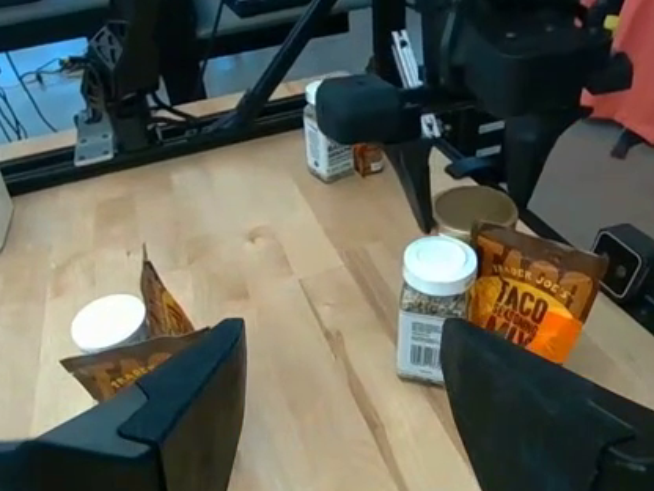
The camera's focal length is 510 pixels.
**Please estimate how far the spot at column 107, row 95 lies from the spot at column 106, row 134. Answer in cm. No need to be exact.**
~10 cm.

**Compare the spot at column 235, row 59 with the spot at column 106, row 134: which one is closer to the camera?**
The spot at column 106, row 134.

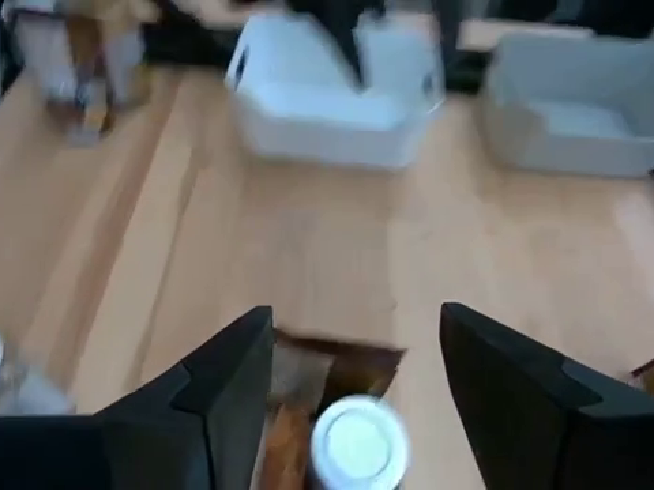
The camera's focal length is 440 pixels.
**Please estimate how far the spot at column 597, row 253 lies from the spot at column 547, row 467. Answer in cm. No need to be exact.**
~42 cm.

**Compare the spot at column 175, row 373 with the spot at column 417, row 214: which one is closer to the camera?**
The spot at column 175, row 373.

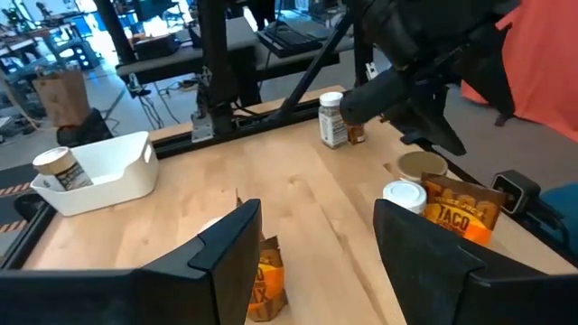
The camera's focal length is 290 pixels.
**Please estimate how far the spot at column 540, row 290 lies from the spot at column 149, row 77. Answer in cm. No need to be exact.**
~108 cm.

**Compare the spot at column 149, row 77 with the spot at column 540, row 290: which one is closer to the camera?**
The spot at column 540, row 290.

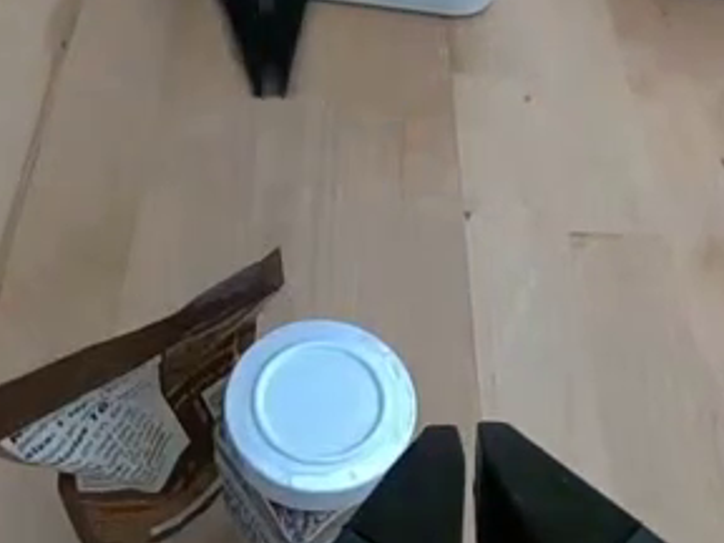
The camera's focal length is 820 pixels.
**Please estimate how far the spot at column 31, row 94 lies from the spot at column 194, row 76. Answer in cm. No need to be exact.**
~7 cm.

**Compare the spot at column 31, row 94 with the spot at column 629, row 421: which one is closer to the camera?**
The spot at column 629, row 421.

